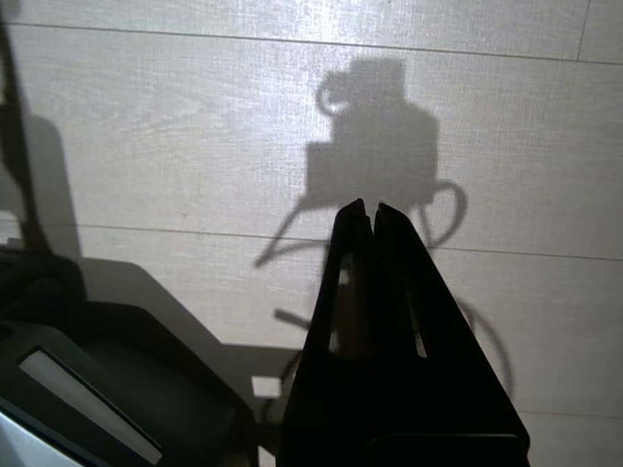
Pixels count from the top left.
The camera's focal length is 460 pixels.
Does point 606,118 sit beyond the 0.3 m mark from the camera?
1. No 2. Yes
2
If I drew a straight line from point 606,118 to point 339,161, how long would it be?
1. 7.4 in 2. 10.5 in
2
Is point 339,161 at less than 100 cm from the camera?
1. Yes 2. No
1
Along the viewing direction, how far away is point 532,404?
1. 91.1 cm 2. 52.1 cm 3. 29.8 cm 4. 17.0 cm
2
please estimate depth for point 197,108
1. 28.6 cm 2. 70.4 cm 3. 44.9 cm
3
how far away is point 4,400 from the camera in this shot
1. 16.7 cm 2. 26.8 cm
2
